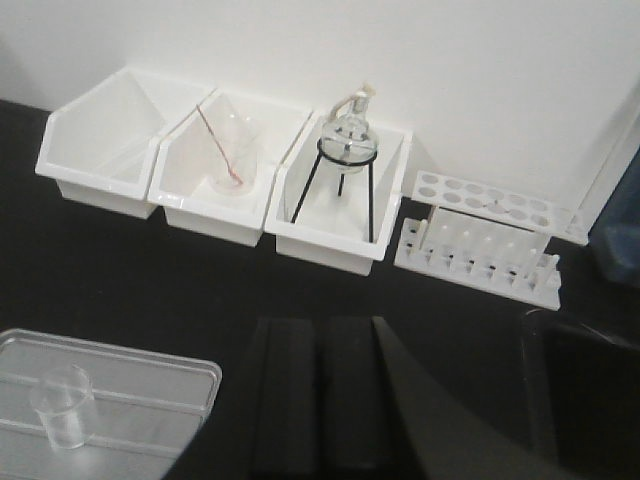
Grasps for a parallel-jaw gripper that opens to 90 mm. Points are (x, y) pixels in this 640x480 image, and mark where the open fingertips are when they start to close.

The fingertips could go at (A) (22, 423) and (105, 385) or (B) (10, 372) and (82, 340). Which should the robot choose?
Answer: A

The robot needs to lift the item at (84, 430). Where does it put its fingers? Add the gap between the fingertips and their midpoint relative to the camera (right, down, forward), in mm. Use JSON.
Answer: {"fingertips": [[24, 421], [102, 386]], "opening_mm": 67, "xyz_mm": [-233, 163, 453]}

